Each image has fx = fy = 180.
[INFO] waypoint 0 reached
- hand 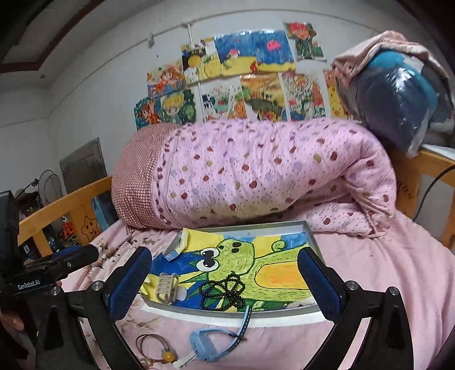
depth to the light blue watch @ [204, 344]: 18.3 cm
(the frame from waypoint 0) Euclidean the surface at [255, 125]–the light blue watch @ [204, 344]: 56.5 cm
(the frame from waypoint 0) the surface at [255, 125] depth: 51.6 cm
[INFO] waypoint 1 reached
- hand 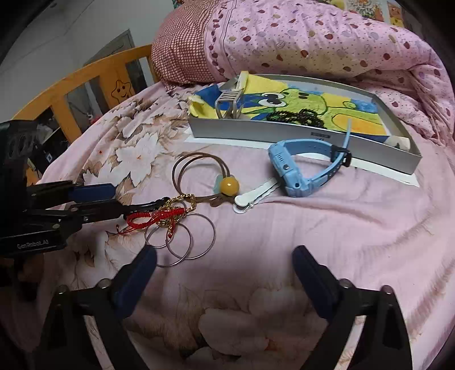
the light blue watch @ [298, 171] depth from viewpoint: 13.4 cm
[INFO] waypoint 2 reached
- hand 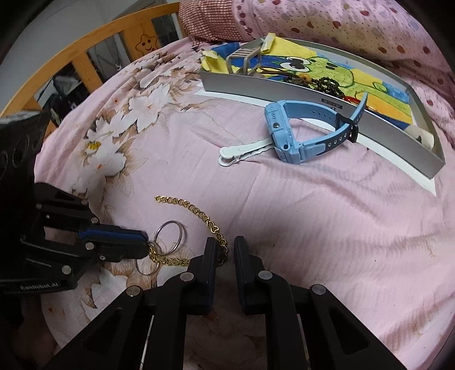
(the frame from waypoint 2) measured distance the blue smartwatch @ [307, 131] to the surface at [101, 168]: 23.7 cm
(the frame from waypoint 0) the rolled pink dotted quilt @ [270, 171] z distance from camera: 37.3 cm
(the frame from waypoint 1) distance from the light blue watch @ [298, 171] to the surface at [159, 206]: 13.4 cm
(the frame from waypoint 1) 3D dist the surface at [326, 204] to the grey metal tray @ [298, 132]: 9.2 cm
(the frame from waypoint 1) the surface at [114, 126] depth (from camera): 31.3 cm
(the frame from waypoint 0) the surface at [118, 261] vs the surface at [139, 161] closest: The surface at [118, 261]
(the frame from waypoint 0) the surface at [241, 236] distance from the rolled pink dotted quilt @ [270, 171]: 19.1 cm
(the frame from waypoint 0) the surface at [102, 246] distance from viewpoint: 46.5 cm
